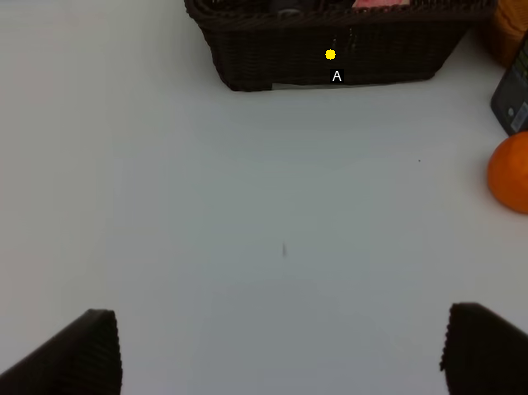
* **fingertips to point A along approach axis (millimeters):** 419
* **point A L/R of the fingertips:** right
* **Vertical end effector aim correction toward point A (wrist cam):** up
